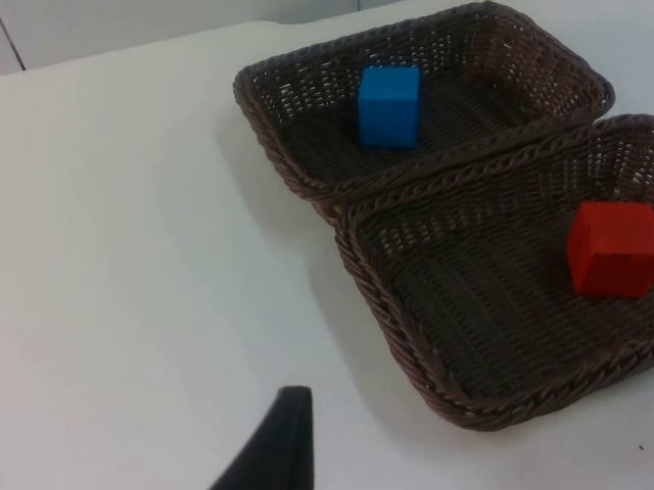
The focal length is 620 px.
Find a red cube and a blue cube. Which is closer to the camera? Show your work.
Red cube: at (611, 235), depth ≈ 43.4 cm
Blue cube: at (389, 89), depth ≈ 53.6 cm
Depths: 43.4 < 53.6
Closer to the camera: red cube
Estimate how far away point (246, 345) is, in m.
0.459
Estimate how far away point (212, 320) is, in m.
0.474
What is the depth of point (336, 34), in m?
0.723
